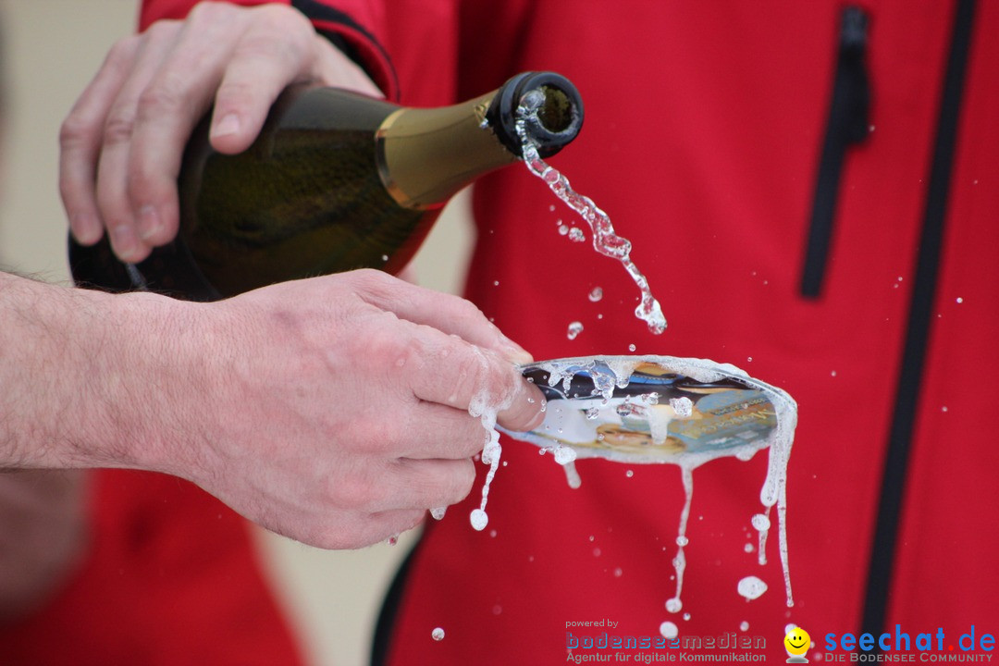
How wide is the bottle mouth, so I know how far to open the claw? Answer in meters. A rough figure will do. Just the number. 0.03
